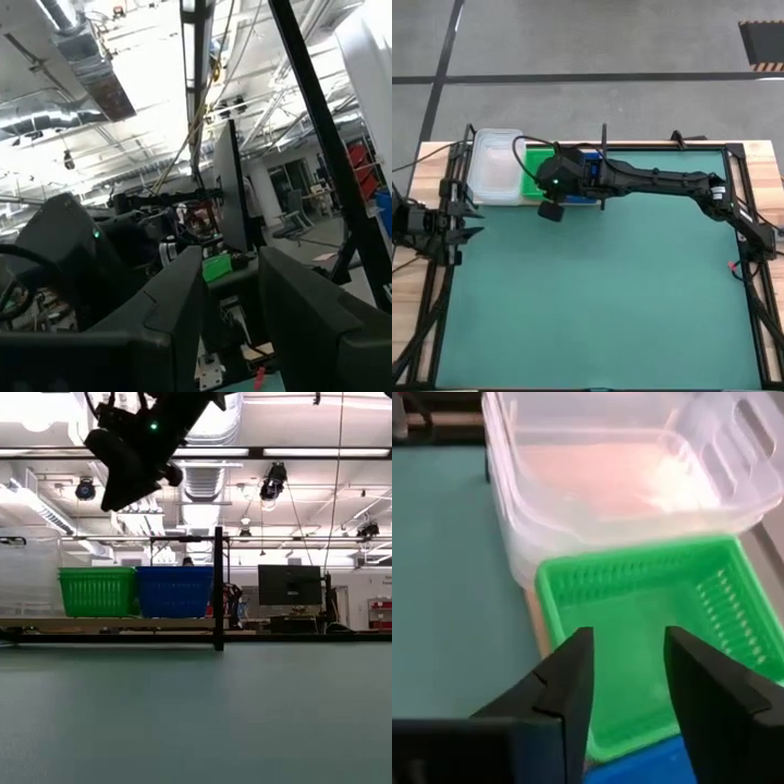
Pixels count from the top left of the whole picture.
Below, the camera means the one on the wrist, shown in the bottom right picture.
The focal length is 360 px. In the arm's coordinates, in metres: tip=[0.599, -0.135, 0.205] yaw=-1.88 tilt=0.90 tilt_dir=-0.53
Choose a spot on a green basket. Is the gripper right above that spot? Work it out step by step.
Green basket: at (661, 611)
Spot straight below the gripper: (555, 731)
Gap right in the picture ≈ 0.076 m
Gap up in the picture ≈ 0.090 m
Picture right, in the arm's axes = (cos(yaw), sin(yaw)) = (cos(-1.88), sin(-1.88)) = (-0.304, -0.953)
Picture up, in the arm's axes = (-sin(yaw), cos(yaw)) = (0.953, -0.304)
Move = gap right × picture right + gap up × picture up = 0.076 × (-0.304, -0.953) + 0.090 × (0.953, -0.304) = (0.063, -0.100) m
New position = tip + move = (0.599, -0.135) + (0.063, -0.100) = (0.662, -0.235) m
Distance to move = √(0.063² + (-0.100)²) = 0.118 m
Lined up (within 0.02 m)? 0.118 ≥ 0.02, so no
